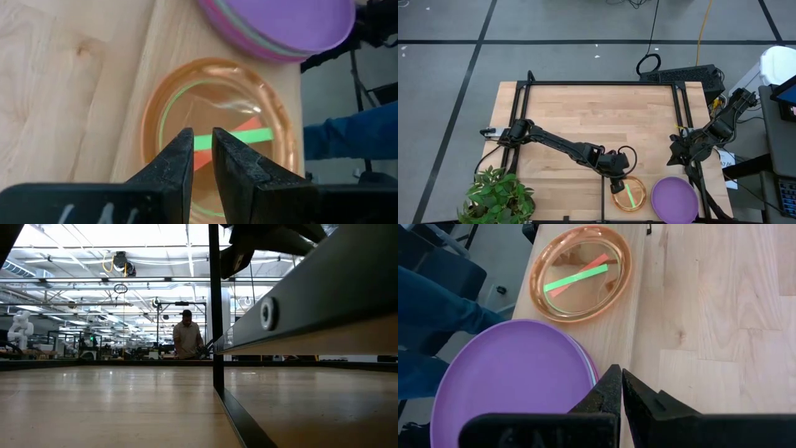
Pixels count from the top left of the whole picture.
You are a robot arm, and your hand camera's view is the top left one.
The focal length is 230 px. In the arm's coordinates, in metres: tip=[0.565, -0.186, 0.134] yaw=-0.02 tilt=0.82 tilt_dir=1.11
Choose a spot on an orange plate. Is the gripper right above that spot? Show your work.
Orange plate: pixel (219, 105)
Where the gripper would land: (138, 165)
Gap right in the image ≈ 0.061 m
Gap up in the image ≈ 0.053 m
Image right, in the arm's axes = (cos(yaw), sin(yaw)) = (cos(-0.02), sin(-0.02)) = (1.000, -0.020)
Image up, in the arm's axes = (-sin(yaw), cos(yaw)) = (0.020, 1.000)
Move = gap right × image right + gap up × image up = 0.061 × (1.000, -0.020) + 0.053 × (0.020, 1.000) = (0.062, 0.052) m
New position = tip + move = (0.565, -0.186) + (0.062, 0.052) = (0.627, -0.134) m
Distance to move = √(0.062² + 0.052²) = 0.081 m
Lined up (within 0.02 m)? 0.081 ≥ 0.02, so no
